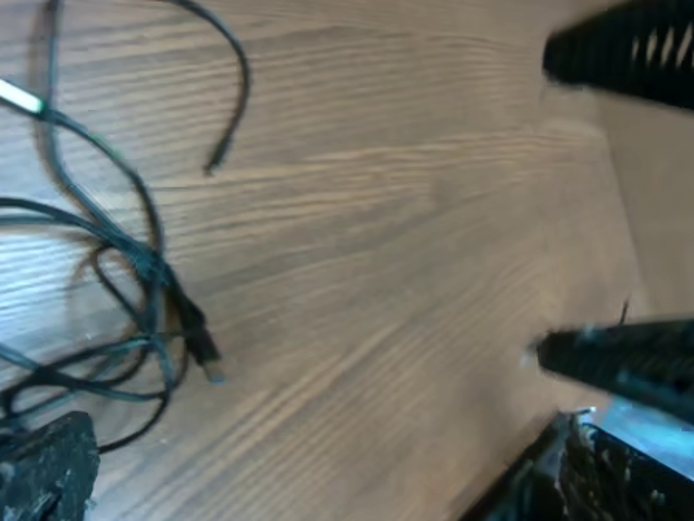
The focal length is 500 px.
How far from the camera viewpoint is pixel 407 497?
1.464 feet

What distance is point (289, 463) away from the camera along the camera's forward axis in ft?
1.216

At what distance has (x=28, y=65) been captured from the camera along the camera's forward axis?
11.51 inches

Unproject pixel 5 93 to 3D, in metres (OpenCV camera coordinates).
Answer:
(-0.193, -0.094, 0.278)

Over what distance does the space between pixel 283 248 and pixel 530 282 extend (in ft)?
1.251

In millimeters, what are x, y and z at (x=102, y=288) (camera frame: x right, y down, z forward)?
(-149, 17, 301)

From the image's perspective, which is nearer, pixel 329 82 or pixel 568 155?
pixel 329 82

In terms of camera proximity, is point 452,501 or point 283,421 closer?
point 283,421

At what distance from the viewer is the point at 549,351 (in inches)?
4.38

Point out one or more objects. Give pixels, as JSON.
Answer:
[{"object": "cables", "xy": [136, 282]}]

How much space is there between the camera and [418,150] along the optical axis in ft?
1.740

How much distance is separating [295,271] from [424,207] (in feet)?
0.596

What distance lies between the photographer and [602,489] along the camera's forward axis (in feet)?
0.270

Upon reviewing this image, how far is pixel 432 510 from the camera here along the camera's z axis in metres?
0.465

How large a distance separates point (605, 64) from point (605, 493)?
13.1 centimetres

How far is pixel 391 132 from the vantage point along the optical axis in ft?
1.660

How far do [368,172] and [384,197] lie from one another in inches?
1.12
